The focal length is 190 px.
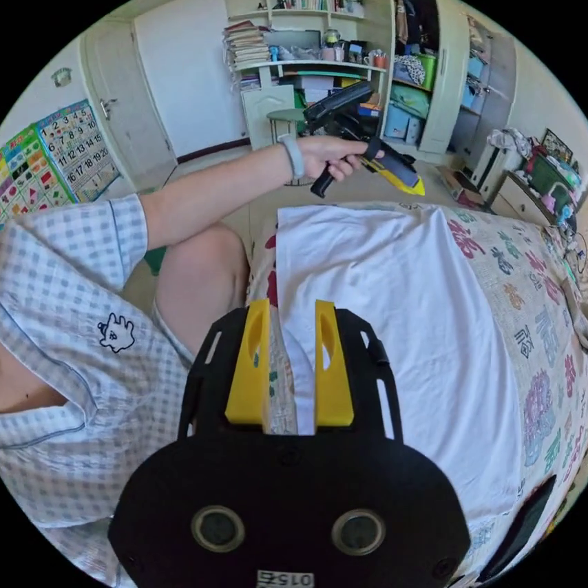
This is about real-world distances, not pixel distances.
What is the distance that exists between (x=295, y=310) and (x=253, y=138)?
5.829 ft

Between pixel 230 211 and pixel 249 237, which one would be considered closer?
pixel 230 211

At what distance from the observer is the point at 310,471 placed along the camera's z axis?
3.8 centimetres

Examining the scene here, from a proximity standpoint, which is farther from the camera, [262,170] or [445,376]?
[262,170]

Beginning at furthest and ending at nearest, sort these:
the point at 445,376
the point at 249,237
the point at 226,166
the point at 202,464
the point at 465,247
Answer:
the point at 249,237
the point at 465,247
the point at 226,166
the point at 445,376
the point at 202,464

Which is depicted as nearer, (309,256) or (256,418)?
(256,418)

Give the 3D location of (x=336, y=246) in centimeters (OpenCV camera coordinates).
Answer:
(6.7, -7.5, 29.9)

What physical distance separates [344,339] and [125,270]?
0.31m

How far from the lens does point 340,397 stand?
0.205 ft

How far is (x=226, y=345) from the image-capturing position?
84mm

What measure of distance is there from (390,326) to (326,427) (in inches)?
8.38

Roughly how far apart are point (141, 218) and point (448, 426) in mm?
511

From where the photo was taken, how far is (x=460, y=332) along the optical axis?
23.8 cm

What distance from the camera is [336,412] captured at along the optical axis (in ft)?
0.19

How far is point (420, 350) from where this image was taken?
21.8 centimetres

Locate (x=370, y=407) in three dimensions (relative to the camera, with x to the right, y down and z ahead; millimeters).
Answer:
(28, 40, 59)

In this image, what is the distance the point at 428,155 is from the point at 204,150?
2500mm

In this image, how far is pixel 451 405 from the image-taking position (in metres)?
0.18

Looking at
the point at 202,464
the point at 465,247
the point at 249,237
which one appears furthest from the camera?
the point at 249,237

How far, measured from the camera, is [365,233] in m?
0.32

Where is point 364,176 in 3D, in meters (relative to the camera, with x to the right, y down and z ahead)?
(0.545, -0.922, 1.310)

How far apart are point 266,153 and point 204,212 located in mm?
129

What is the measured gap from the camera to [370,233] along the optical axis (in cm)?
32.3
